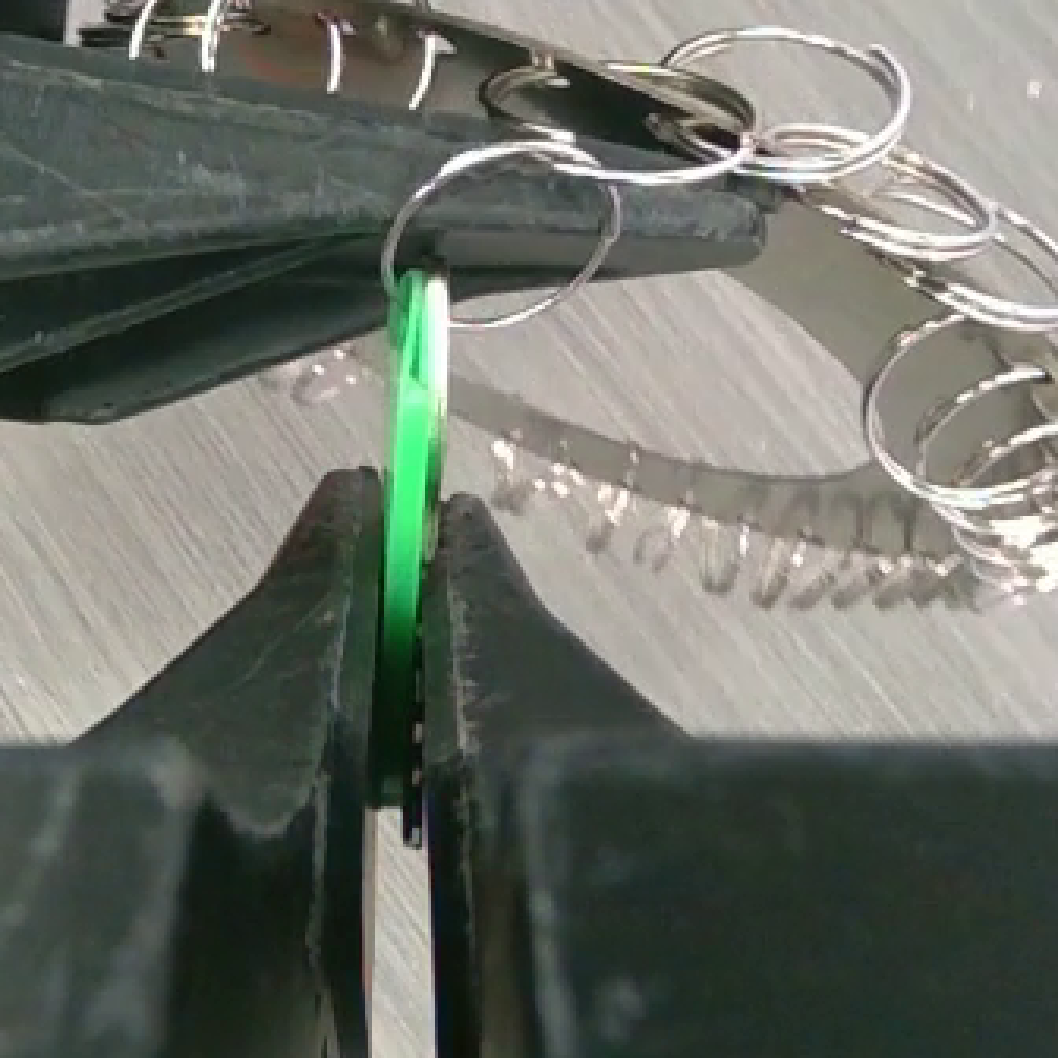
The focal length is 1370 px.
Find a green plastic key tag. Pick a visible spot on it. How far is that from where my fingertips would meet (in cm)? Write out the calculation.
Where the fingertips would meet: pixel (403, 523), depth ≈ 14.9 cm
Green plastic key tag: pixel (423, 291), depth ≈ 11.2 cm
Forward = object depth − fingertip depth = 11.2 − 14.9 = -3.7 cm
Right of the fingertips ≈ 0.2 cm
Down from the fingertips ≈ -2.3 cm
Total distance = √(forward² + right² + down²) = √((-3.7)² + 0.2² + (-2.3)²) = 4.4 cm
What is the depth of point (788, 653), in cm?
46.9
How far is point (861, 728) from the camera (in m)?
0.463
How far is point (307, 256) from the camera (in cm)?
11.3
